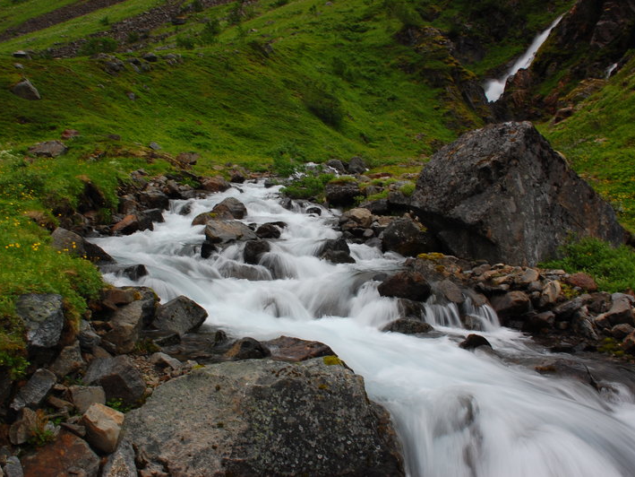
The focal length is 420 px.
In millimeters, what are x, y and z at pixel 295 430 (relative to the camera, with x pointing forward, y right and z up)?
(4772, -255, -2165)

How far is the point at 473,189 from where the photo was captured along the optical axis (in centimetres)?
1318

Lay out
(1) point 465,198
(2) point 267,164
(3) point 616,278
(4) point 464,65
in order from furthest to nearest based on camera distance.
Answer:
(4) point 464,65
(2) point 267,164
(1) point 465,198
(3) point 616,278

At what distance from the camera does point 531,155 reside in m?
13.6

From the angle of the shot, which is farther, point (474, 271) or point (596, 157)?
point (596, 157)

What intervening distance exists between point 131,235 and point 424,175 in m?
10.2

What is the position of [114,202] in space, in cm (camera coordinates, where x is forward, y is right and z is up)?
(1497, -729, 130)

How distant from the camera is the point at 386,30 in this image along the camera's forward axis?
77485mm

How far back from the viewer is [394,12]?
3052 inches

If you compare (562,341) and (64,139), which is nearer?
(562,341)

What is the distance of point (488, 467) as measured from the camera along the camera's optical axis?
18.3 ft

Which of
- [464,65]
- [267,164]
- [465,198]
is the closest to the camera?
[465,198]

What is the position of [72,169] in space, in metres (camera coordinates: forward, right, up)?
(14.72, -8.65, 2.46)

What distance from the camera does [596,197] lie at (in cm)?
1428

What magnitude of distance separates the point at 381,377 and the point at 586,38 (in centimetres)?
5652

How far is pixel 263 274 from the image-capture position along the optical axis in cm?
1232

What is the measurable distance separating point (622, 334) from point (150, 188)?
17176 mm

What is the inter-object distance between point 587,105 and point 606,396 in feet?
102

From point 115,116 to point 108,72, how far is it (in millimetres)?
8653

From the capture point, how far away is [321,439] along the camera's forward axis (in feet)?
15.6

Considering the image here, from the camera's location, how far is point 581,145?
82.1ft

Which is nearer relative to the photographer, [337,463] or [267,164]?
[337,463]

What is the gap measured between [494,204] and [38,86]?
29.6 m
